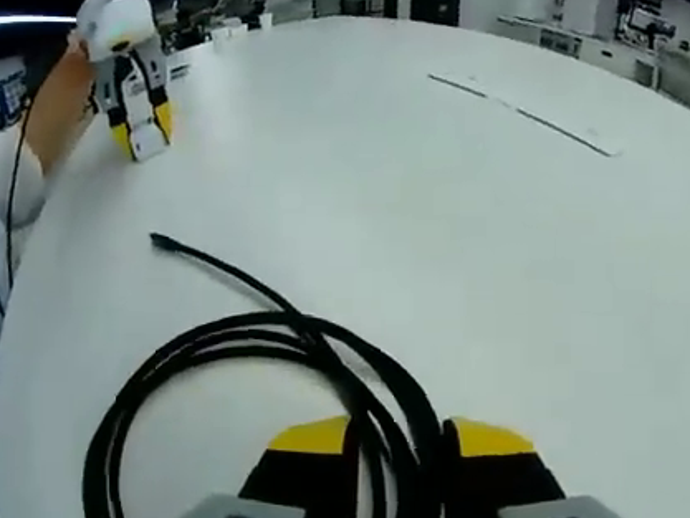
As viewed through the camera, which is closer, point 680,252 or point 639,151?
point 680,252

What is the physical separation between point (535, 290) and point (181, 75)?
0.957 m

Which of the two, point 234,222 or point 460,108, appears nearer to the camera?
point 234,222

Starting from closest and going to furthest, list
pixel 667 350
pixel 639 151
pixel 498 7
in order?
pixel 667 350 → pixel 639 151 → pixel 498 7

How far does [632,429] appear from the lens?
9.6 cm

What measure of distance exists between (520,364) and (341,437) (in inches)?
3.40

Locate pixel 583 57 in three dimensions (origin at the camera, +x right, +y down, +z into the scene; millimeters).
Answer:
(1484, -1364, 1603)

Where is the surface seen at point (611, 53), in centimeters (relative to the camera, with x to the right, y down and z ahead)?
(158.0, -132.8, 141.2)

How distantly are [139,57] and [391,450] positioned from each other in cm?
44.7

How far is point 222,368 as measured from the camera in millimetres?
149

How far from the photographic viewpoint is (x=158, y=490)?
106mm

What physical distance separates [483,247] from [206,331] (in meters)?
0.155

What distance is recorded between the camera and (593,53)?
5.012ft

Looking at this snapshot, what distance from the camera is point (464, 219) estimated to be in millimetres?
206

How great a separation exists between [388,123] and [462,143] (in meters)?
0.081

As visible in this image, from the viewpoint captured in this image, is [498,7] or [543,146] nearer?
[543,146]

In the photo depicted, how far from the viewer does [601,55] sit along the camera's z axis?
1482 millimetres

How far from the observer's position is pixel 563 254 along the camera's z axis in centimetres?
17.5

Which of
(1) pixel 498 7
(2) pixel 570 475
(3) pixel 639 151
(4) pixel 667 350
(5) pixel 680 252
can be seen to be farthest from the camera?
(1) pixel 498 7

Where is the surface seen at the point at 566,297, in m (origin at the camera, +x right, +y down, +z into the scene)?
(0.113, 0.019, 0.153)

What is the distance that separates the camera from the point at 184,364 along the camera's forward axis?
14.8cm

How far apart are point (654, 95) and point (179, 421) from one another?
984mm

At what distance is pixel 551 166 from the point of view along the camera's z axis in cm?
24.9
